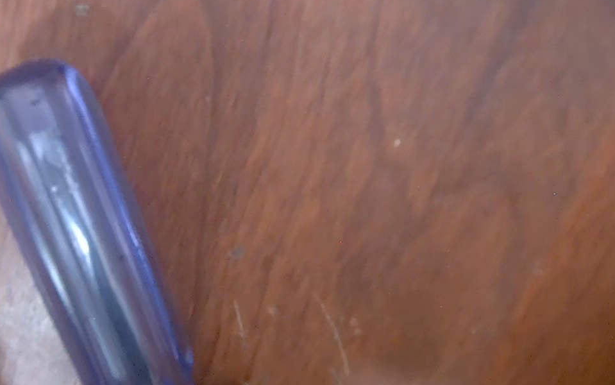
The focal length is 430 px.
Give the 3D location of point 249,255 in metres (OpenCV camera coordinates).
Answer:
(-0.012, 0.011, 0.084)

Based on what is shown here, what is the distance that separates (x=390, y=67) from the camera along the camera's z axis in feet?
0.264

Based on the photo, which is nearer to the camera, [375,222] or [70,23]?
[70,23]

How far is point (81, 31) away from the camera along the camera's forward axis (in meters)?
0.065

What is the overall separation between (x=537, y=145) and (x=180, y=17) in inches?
2.60

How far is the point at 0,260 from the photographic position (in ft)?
0.239

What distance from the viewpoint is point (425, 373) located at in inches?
3.98

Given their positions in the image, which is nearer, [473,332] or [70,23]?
[70,23]

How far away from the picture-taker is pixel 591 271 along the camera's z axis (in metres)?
0.101

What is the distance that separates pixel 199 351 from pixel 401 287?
4.2cm

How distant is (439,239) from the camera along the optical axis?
92 mm

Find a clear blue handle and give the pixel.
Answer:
[76,228]

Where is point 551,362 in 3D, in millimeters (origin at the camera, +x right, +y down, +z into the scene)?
(46, 32, 106)

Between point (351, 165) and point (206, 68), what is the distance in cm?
3.1

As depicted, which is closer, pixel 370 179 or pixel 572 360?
pixel 370 179

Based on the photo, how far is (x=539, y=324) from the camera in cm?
10.3

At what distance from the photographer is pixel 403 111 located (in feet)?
0.273
